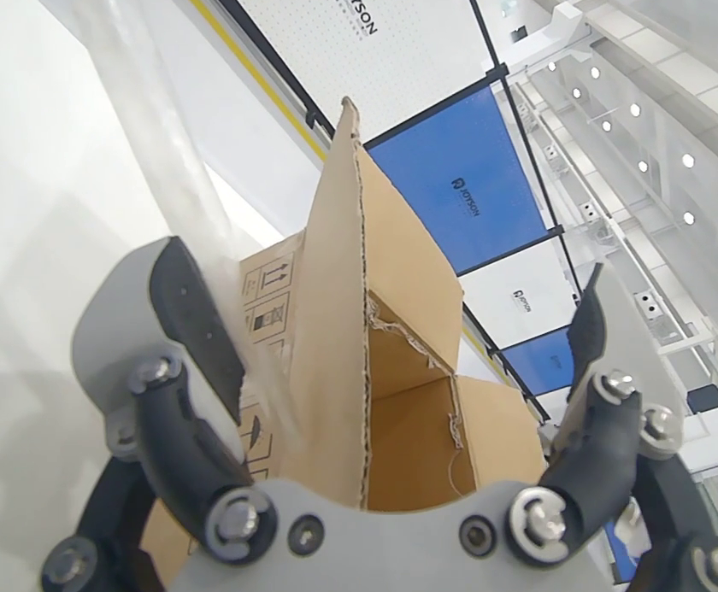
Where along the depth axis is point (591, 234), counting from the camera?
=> Approximately 774.9 cm.
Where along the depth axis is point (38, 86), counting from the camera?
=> Approximately 33.8 cm.
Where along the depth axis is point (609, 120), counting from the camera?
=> Approximately 824.7 cm.
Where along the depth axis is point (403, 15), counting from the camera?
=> Approximately 186.3 cm.
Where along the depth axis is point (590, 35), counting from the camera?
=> Approximately 753.9 cm.
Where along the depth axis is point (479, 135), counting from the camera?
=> Approximately 239.1 cm.
